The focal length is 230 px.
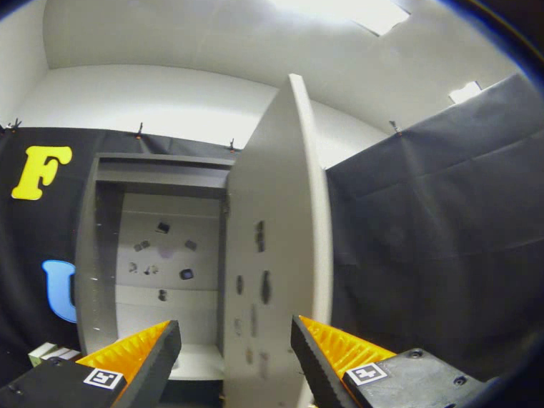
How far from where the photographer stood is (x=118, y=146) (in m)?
0.932

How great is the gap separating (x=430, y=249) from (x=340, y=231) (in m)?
0.601

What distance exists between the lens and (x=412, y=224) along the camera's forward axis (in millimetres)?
850

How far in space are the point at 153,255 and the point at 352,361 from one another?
75.7 cm

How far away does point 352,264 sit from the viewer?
1.162 metres

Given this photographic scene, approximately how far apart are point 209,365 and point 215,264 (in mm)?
393

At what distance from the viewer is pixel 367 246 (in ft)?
3.592

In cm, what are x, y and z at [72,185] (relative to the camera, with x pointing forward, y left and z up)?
(75.8, 86.7, 11.9)

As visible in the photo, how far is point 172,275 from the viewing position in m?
0.690

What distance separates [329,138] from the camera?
1.761m

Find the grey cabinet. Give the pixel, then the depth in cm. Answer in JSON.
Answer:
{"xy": [103, 241], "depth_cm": 50.1}

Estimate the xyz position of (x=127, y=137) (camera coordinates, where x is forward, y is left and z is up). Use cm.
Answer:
(97.1, 70.2, 40.3)

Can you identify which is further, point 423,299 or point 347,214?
point 347,214

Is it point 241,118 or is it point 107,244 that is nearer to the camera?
point 107,244

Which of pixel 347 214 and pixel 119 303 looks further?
pixel 347 214

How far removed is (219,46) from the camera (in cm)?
130.7

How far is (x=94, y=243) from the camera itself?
42.9 centimetres

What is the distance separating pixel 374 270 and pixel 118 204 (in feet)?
3.707
